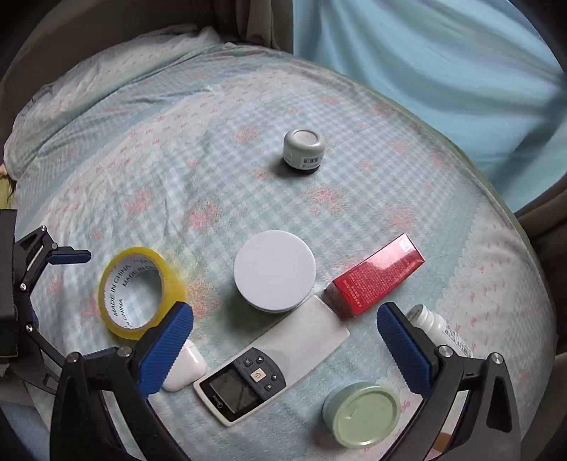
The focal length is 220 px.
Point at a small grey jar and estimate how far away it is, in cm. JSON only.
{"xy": [304, 151], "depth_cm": 25.2}
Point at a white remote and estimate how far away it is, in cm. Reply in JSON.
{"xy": [269, 362], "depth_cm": 17.5}
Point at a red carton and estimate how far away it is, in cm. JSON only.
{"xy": [376, 277], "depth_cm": 18.9}
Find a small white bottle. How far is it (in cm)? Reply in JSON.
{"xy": [439, 330], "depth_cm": 15.9}
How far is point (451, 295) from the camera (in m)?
0.215
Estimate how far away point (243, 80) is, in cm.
40.3
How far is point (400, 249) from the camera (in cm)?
19.9
